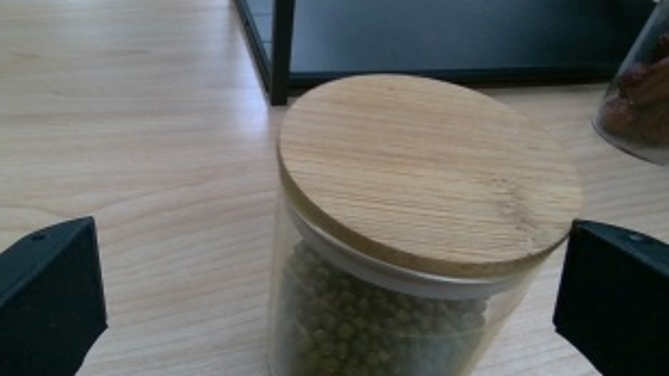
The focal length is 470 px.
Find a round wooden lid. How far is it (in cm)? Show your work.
Pixel: (428, 178)
Opposite edges: (279, 138), (576, 213)
Size in pixels = sqrt((576 - 279)^2 + (213 - 138)^2) = 306 px
True size ≈ 6.3 cm
Distance = focal length * true size / size in pixels = 470 * 6.3 / 306 = 9.7 cm
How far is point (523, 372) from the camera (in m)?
0.162
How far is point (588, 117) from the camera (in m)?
0.294
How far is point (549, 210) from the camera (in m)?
0.096
